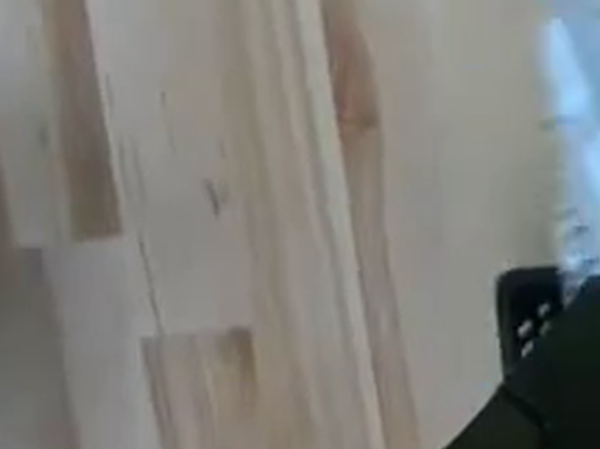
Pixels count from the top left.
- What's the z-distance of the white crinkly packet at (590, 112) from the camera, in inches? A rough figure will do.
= 12
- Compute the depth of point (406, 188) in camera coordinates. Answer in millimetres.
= 331
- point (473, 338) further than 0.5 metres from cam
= No.
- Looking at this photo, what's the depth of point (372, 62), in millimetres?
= 328
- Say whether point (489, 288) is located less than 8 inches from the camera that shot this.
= No.
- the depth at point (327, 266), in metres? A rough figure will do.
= 0.34
